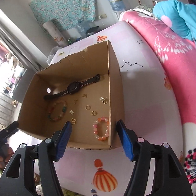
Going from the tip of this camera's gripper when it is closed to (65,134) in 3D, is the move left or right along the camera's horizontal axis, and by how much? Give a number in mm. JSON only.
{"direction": "left", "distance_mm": 29}

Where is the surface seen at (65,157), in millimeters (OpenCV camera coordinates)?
(-91, 168, 212)

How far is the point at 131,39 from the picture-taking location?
30.7 centimetres

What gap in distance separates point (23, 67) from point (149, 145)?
200.0cm

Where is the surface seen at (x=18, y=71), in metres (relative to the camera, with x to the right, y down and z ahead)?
(-1.414, -0.486, 1.155)

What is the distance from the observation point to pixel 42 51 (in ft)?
4.325

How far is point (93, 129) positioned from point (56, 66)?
0.217 m

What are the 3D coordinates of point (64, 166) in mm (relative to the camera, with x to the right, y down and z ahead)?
(-92, 194, 198)

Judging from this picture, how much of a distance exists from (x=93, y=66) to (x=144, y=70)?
14.7 cm

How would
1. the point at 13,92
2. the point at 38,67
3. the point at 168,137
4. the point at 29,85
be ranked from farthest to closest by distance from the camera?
1. the point at 38,67
2. the point at 13,92
3. the point at 29,85
4. the point at 168,137

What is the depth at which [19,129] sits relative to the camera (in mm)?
190

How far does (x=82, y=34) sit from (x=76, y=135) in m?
1.788

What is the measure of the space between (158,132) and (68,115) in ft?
0.821

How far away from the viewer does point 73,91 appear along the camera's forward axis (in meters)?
0.296

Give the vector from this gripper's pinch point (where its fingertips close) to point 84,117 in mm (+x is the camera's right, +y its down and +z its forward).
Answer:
(-32, 14, 118)

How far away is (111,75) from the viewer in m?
0.144

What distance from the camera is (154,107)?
0.603ft

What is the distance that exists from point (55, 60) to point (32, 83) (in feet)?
1.064

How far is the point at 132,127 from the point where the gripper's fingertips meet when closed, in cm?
10.4

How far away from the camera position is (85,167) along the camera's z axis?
180mm

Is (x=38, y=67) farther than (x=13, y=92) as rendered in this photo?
Yes

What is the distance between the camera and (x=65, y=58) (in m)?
0.238

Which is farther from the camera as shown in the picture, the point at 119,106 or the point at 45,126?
the point at 45,126

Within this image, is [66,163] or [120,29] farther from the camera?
[120,29]

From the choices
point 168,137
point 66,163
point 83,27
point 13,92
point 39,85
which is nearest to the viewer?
point 168,137

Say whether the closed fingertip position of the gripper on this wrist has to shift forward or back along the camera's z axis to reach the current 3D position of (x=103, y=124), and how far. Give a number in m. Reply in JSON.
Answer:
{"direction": "forward", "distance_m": 0.089}

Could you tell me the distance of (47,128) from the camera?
279mm
